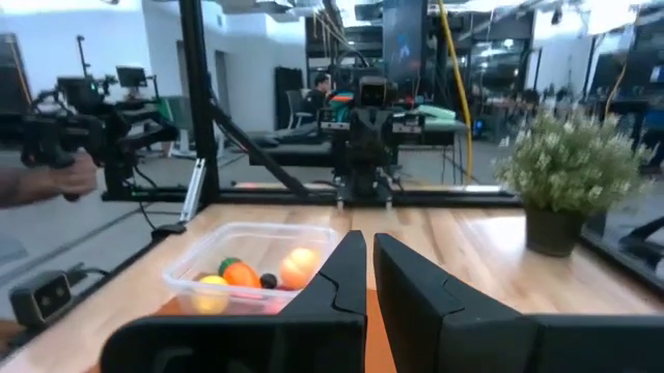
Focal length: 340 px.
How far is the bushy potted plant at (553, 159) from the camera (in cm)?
45.9
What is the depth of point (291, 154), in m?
1.17
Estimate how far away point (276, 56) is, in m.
4.79
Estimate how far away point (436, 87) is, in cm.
132.9
